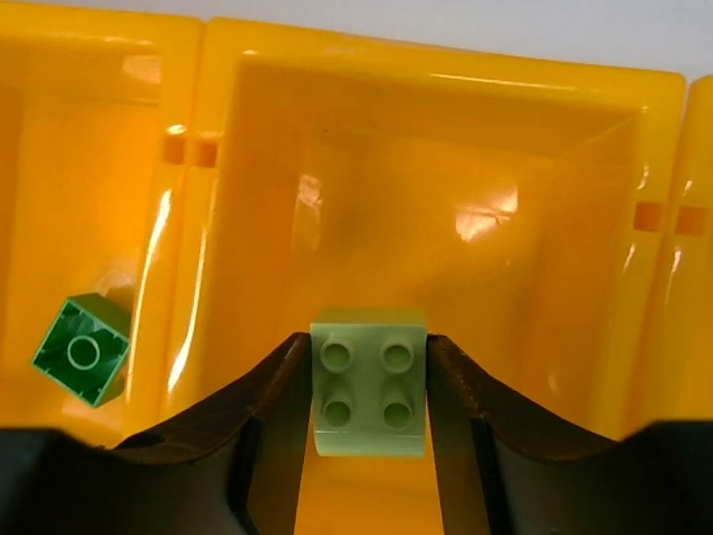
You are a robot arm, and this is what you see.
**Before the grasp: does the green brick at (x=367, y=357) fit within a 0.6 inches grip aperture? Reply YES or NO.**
NO.

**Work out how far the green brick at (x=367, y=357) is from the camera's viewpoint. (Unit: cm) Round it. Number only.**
14

